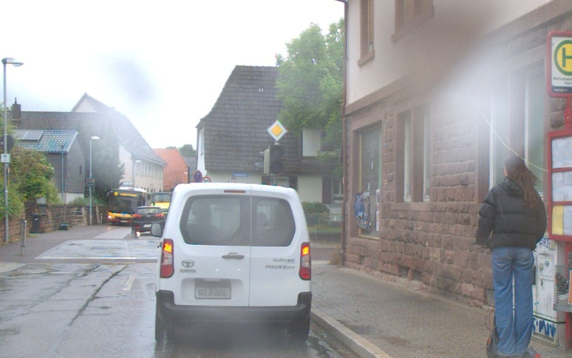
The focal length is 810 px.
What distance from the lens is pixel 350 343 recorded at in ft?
30.7

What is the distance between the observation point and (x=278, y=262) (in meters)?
8.96

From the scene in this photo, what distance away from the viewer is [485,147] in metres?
11.5

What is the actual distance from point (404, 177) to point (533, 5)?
611 cm

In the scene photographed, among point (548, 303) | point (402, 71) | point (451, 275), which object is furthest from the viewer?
point (402, 71)

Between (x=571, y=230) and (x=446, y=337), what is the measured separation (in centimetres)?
201

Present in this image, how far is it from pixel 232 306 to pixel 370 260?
29.4ft

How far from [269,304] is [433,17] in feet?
22.0

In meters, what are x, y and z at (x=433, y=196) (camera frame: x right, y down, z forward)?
(2.49, 0.27, 13.54)

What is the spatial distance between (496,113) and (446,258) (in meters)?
2.47

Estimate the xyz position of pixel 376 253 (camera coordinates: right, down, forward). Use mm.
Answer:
(1898, 1481, 16832)

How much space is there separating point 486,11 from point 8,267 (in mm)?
15189

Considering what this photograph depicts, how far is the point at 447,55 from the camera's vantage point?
12902 millimetres

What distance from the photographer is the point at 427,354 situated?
27.0 ft

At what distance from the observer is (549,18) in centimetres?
930

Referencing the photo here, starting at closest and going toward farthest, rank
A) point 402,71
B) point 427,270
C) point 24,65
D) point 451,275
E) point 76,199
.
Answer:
point 451,275
point 427,270
point 402,71
point 24,65
point 76,199

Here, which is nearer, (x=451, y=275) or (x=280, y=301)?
(x=280, y=301)

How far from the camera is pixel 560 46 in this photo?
26.1 ft

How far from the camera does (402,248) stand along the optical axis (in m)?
15.2

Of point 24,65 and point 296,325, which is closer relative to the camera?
point 296,325

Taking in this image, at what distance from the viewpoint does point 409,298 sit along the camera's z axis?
12.8m

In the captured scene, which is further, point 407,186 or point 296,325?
point 407,186

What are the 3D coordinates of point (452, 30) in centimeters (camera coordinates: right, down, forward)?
(263, -224, 1274)
